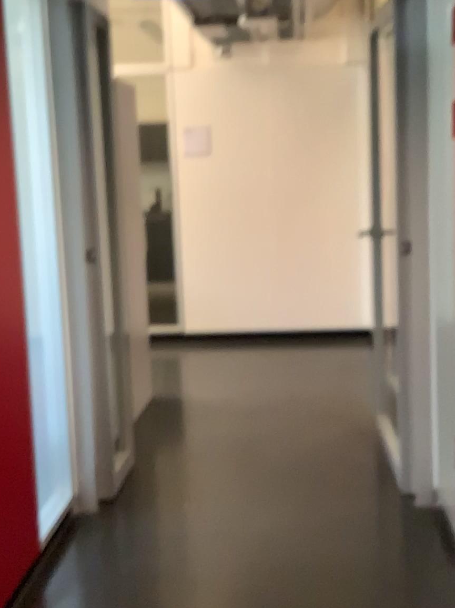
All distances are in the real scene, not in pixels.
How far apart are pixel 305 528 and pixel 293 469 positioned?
64 centimetres

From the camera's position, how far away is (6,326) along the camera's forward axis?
112 inches

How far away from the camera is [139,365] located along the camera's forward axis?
4.76 m

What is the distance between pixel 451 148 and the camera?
285 centimetres

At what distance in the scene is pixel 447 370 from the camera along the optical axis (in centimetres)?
310

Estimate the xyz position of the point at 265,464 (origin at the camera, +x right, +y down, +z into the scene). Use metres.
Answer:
(0.18, 0.76, 4.06)

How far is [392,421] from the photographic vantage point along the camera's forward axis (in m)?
3.87

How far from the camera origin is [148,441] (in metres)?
4.47

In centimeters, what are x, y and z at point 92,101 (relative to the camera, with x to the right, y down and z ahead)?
(-59, -88, 371)

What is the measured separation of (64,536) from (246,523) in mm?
704

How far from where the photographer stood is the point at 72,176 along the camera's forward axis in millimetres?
3596

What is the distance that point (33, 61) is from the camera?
3244 mm

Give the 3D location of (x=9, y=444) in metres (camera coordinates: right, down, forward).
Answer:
(-0.71, 0.46, 2.86)

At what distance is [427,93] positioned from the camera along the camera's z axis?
326 cm
